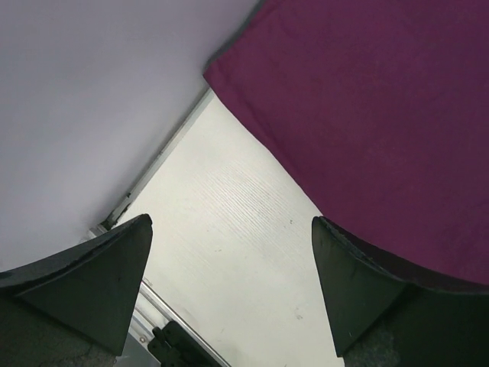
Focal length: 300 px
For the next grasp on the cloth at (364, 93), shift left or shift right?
Right
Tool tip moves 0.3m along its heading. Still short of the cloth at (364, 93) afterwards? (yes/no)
No
